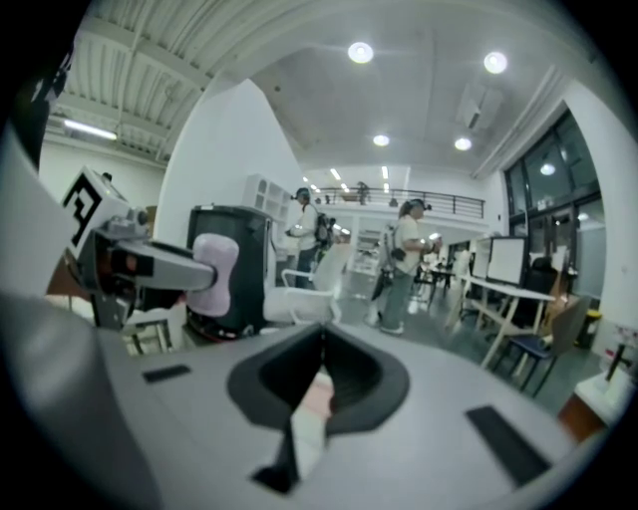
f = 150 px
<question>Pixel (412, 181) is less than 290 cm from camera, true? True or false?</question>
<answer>False.</answer>
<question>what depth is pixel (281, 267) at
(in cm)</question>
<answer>The camera sees pixel (281, 267) at a depth of 226 cm.</answer>
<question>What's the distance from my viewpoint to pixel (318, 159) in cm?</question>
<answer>The range from the camera to pixel (318, 159) is 655 cm.</answer>
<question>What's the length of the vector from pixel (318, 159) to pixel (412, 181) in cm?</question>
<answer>As the crow flies, pixel (318, 159) to pixel (412, 181) is 436 cm.</answer>
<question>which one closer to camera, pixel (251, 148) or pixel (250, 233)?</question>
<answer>Between pixel (251, 148) and pixel (250, 233), the one that comes first in depth is pixel (250, 233).</answer>
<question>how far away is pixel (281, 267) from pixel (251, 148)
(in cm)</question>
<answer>Going straight from pixel (251, 148) to pixel (281, 267) covers 209 cm.</answer>
